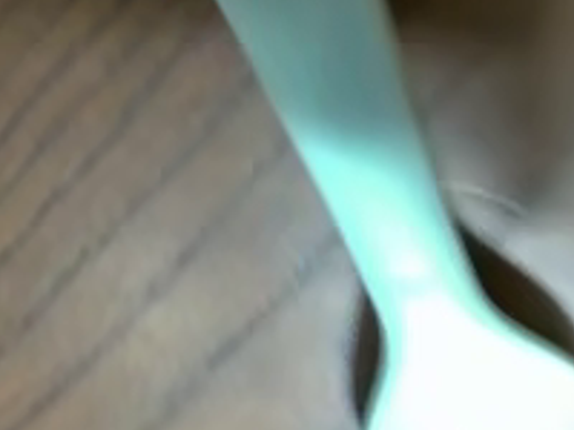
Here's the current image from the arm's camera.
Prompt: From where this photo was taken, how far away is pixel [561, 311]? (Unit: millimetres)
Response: 126mm

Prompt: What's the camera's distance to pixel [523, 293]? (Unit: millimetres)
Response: 125mm

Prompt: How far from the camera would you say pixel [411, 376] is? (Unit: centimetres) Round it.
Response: 12cm

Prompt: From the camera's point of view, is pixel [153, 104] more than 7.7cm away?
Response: yes

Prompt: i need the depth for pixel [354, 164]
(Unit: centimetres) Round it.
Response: 11cm

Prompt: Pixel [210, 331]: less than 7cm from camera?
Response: no

